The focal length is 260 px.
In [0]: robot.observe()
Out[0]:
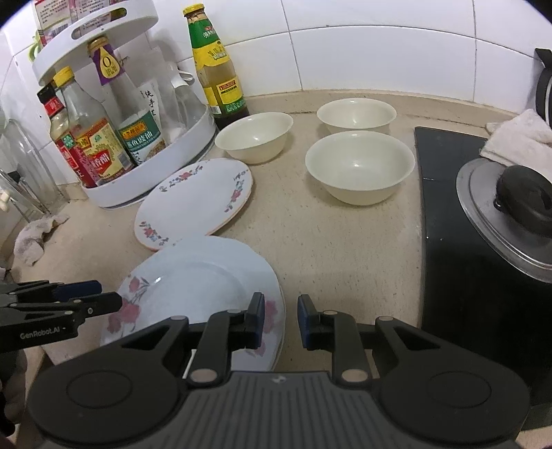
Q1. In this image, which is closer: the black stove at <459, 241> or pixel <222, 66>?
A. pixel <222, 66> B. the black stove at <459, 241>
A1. B

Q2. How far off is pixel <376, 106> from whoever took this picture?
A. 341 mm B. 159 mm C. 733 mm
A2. A

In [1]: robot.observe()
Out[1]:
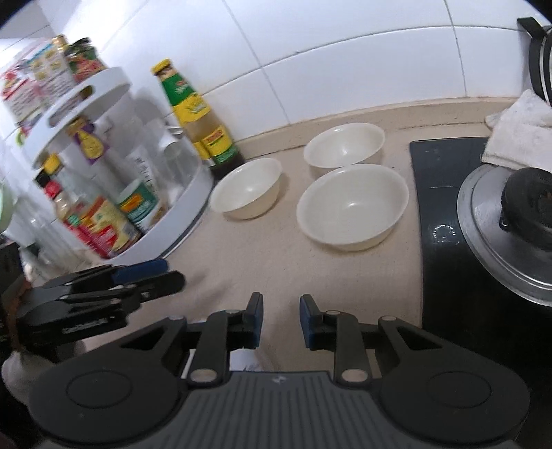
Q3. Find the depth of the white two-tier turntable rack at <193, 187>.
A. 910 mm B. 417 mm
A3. B

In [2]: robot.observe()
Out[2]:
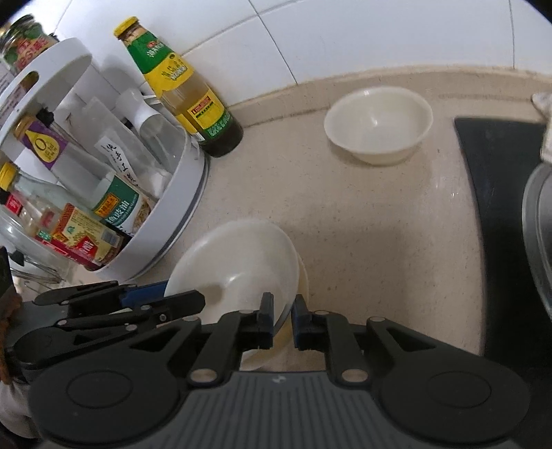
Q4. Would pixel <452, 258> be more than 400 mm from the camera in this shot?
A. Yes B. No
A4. B

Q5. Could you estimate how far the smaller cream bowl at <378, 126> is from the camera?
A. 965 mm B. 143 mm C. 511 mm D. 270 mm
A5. D

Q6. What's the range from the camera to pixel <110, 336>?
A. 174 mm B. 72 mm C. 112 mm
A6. C

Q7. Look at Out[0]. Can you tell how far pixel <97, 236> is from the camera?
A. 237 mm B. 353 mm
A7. B

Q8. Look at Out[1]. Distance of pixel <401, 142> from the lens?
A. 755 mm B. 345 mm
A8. B

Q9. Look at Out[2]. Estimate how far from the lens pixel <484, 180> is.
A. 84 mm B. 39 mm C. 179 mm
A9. C

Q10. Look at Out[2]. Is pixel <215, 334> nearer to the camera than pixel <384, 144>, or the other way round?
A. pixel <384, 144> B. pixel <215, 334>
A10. B

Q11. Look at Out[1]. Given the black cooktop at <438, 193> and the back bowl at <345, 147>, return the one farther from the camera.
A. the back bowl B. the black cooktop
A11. A

